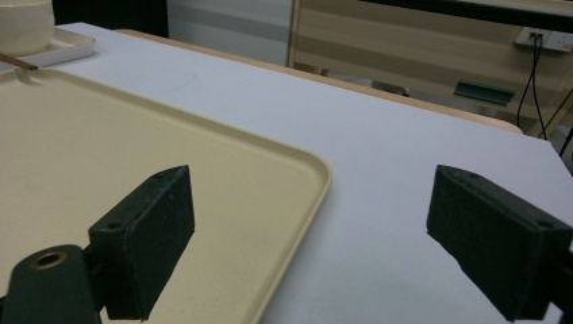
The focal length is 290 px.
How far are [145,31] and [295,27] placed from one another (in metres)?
0.736

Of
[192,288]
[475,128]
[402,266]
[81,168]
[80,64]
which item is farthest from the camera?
[80,64]

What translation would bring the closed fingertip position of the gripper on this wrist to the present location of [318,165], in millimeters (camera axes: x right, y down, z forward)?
(18, -3, 135)

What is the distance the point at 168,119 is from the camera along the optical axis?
29.7cm

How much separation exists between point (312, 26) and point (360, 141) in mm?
1258

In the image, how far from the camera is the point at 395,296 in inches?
6.45

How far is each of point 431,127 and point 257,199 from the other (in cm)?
25.1

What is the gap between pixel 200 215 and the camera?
198 millimetres

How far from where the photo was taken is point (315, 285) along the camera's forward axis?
0.543 ft

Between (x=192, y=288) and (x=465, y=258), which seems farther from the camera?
(x=192, y=288)

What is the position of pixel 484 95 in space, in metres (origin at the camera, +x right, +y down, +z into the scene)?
(0.860, -0.288, 1.263)

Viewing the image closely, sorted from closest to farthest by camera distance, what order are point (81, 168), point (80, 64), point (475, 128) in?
point (81, 168), point (475, 128), point (80, 64)

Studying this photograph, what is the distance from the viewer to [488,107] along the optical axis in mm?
1283

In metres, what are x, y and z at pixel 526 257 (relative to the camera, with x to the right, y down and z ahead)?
(0.054, 0.022, 0.066)

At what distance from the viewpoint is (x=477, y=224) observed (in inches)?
3.11

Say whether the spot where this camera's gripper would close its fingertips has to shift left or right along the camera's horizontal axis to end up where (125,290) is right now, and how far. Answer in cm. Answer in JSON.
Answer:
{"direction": "left", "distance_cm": 4.4}

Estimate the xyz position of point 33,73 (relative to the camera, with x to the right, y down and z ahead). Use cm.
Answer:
(-29.4, -10.2, 33.9)

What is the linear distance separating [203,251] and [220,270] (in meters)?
0.017

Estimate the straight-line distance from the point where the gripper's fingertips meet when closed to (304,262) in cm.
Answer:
8.6

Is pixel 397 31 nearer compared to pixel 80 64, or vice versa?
pixel 80 64

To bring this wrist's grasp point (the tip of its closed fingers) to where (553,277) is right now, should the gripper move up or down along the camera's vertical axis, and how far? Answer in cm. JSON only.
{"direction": "down", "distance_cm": 1.9}

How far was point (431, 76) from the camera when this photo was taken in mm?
1311

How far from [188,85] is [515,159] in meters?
0.390

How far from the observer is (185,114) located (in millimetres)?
294

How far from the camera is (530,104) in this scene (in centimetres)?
120.8

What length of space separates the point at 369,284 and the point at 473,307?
0.059 meters
